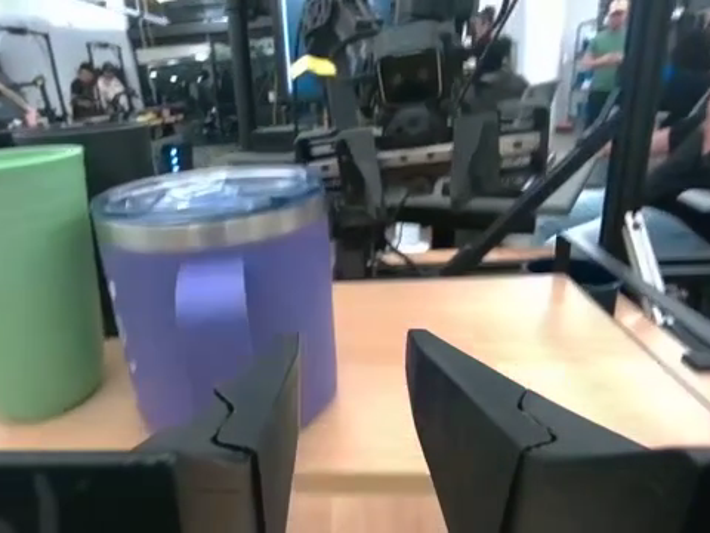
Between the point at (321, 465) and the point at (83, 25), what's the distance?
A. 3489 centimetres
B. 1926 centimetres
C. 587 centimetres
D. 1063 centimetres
C
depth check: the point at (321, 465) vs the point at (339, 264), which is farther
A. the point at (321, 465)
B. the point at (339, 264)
B
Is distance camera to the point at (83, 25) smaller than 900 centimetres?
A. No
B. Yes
B
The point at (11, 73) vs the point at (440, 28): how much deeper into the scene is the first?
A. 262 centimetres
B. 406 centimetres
B
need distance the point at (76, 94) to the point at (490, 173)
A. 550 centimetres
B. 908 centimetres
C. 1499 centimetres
A
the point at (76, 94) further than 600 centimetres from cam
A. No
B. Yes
A
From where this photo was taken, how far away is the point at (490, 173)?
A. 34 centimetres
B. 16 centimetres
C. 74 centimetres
A
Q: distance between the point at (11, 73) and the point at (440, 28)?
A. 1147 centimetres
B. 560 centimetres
B
